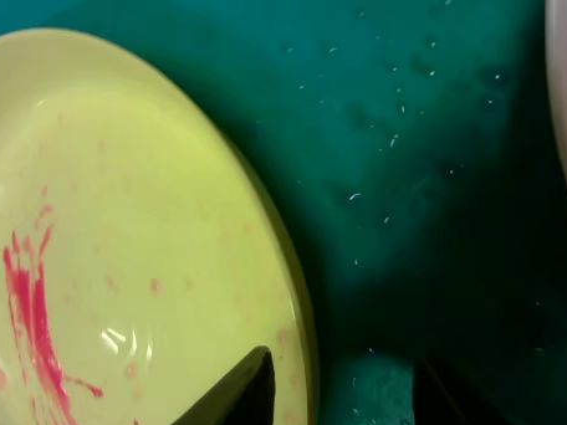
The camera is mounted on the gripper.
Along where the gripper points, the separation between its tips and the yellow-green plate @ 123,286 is 39 mm.
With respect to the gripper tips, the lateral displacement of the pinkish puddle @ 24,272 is 122 mm to the left.
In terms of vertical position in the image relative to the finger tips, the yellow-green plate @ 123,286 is further up.
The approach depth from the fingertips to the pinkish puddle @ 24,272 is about 59 mm.
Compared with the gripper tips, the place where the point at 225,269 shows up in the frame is higher.
